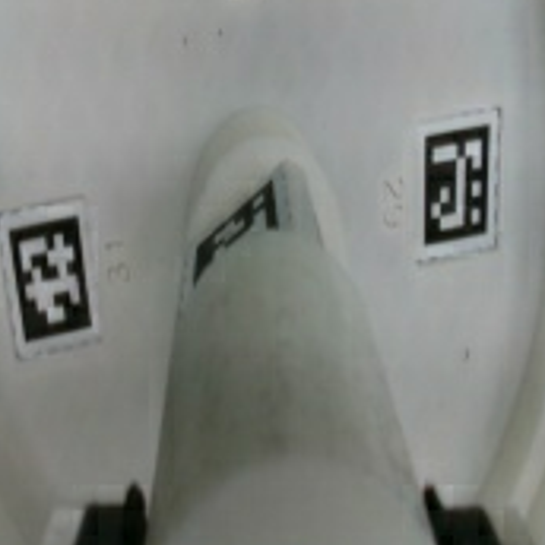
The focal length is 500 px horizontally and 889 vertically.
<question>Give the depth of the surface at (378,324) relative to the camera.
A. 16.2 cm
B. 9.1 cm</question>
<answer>A</answer>
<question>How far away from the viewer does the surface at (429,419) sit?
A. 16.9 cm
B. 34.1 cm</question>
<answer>A</answer>
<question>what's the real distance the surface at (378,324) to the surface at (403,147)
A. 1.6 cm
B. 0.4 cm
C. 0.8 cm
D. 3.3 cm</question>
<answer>D</answer>
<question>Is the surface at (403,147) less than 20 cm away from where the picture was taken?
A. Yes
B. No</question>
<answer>A</answer>
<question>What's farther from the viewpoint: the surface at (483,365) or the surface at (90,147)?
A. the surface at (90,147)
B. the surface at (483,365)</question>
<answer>B</answer>
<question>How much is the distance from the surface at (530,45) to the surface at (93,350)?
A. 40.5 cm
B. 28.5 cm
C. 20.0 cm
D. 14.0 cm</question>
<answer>D</answer>
